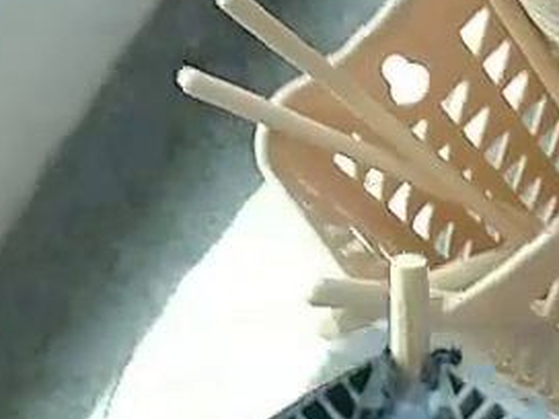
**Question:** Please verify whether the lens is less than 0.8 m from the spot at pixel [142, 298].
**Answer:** yes

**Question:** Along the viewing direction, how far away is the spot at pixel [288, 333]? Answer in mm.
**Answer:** approx. 408 mm

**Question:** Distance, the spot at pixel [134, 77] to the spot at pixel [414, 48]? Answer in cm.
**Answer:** approx. 31.9 cm

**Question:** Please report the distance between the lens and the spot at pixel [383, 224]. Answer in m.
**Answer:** approx. 0.269 m

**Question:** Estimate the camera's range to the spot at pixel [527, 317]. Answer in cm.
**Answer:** approx. 21.0 cm

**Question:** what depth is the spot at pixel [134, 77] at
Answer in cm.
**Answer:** approx. 53.7 cm

